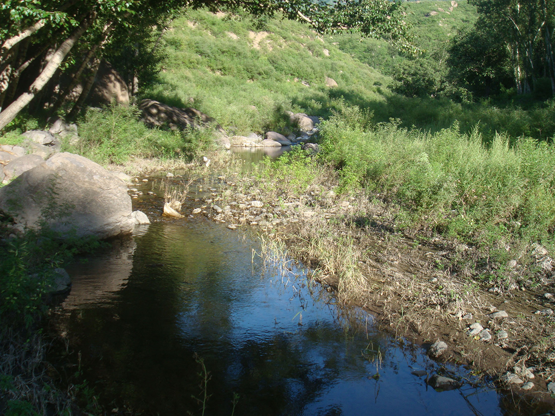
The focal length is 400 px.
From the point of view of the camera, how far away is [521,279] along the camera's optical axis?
210 inches

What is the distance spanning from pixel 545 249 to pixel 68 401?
20.7 ft

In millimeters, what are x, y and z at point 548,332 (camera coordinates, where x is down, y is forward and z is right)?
(1277, 4113, 2772)

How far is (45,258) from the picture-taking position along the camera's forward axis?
4.21 metres

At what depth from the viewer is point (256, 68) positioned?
4166cm

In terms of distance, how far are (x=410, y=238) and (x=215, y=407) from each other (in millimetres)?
4786

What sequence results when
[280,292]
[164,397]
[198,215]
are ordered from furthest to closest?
1. [198,215]
2. [280,292]
3. [164,397]

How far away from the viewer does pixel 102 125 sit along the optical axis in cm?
1191

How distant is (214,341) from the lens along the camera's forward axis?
4.12 meters

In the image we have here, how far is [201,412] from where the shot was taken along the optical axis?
10.5ft

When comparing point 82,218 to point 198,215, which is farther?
point 198,215

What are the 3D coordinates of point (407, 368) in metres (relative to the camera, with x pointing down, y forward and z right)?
(1.52, 3.82, 1.23)

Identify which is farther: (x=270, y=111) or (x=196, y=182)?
(x=270, y=111)

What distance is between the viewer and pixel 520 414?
10.6 ft

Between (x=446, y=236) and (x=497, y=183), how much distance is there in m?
1.65

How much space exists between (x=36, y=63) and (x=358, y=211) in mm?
11462

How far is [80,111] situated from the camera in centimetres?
1359

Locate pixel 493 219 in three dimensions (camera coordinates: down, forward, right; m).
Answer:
(0.19, 6.62, 3.54)

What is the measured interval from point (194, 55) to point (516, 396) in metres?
38.8

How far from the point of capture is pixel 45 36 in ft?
32.2

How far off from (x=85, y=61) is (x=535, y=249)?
40.3 ft

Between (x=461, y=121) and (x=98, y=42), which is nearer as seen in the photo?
(x=98, y=42)

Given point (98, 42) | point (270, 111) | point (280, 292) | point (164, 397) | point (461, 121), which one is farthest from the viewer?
point (270, 111)
